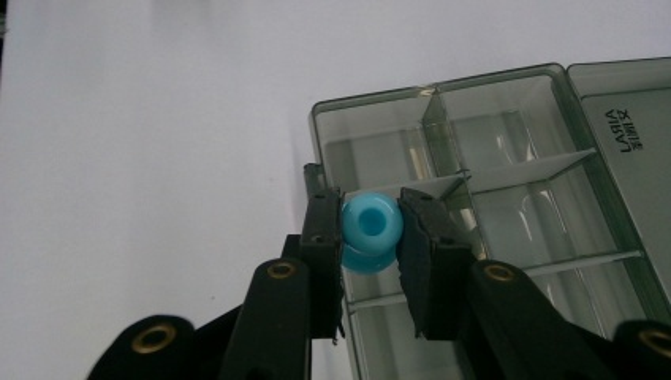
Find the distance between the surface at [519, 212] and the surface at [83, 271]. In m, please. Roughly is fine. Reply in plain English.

Somewhere around 0.25 m.

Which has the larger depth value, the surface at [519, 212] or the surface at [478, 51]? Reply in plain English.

The surface at [478, 51] is further.

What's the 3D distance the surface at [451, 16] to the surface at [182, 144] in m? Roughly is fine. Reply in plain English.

Just about 0.20 m.

